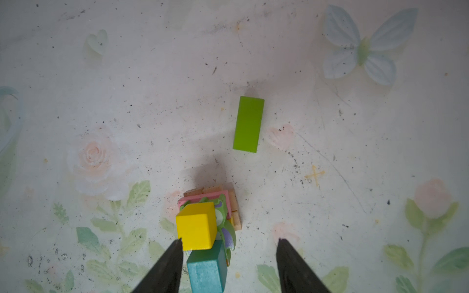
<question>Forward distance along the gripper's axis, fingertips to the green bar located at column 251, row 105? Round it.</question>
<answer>14 cm.</answer>
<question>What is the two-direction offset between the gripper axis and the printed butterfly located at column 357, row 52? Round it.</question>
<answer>Right: 16 cm, then up: 10 cm.</answer>
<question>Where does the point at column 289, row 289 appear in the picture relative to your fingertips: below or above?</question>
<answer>Below.</answer>
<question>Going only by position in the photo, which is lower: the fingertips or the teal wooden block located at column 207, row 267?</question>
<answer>The teal wooden block located at column 207, row 267.</answer>
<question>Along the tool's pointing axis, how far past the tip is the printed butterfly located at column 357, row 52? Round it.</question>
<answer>17 cm.</answer>
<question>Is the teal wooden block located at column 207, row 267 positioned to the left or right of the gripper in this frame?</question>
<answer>Left.</answer>
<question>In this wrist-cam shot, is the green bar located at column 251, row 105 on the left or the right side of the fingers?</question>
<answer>Right.</answer>
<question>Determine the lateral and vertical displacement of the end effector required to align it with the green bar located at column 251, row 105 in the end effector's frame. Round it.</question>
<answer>Right: 3 cm, then up: 5 cm.</answer>
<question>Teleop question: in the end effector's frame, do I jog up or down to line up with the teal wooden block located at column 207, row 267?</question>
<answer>Down.</answer>
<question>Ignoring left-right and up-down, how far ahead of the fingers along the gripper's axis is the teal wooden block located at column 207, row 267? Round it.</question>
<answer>3 cm.</answer>
